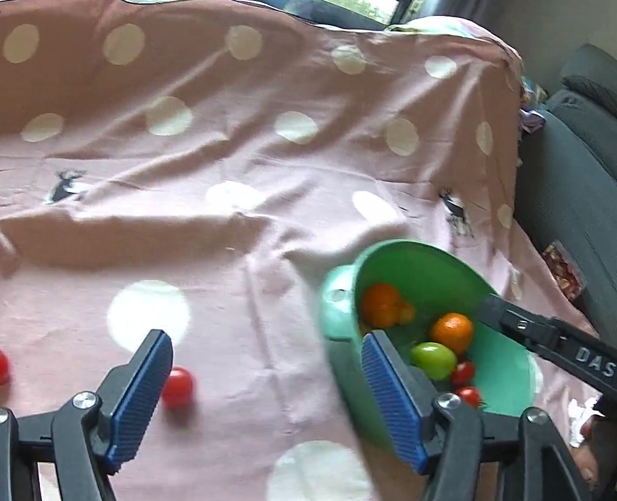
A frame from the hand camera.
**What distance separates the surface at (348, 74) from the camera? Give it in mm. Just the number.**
533

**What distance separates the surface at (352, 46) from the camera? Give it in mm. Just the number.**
533

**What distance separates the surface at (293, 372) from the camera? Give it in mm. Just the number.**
224

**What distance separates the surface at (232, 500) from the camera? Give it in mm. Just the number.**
162

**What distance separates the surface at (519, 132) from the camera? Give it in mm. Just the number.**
669

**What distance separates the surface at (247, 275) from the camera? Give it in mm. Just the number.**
282

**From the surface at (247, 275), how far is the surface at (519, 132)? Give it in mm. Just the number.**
784

